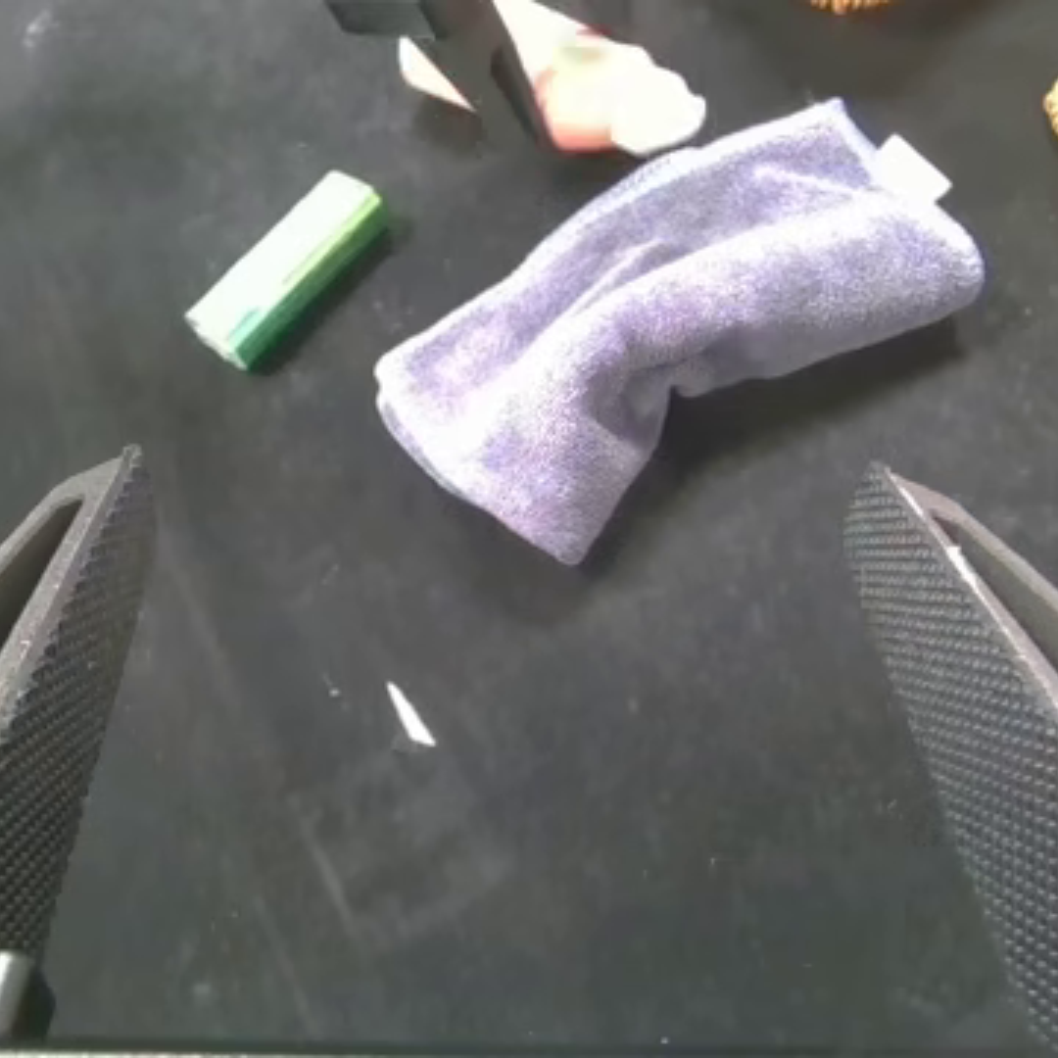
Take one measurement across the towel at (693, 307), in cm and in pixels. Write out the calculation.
Real size ≈ 16.5 cm
Edge pixels: (436, 479), (896, 174)
Size in pixels = √((896 − 436)² + (479 − 174)²) = 552 px
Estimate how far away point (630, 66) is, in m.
0.325
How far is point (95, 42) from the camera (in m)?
0.471
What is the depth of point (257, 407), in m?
0.342
